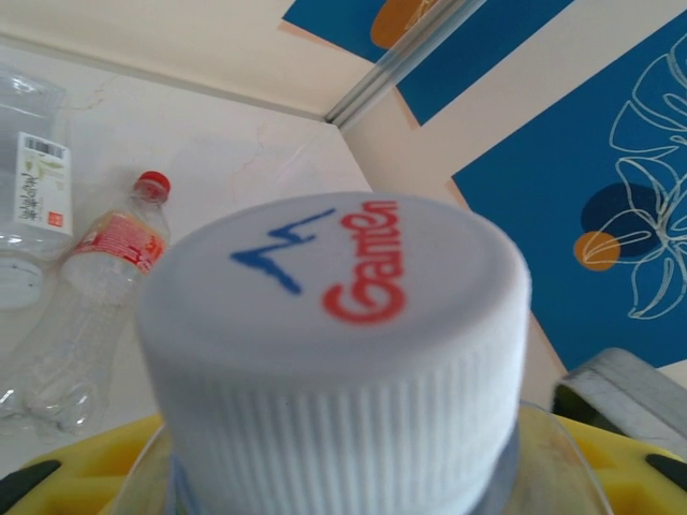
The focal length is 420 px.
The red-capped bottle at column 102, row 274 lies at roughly 29.7 centimeters from the camera.
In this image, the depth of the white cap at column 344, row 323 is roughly 5.4 centimeters.
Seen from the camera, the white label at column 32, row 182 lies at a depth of 30.1 centimeters.
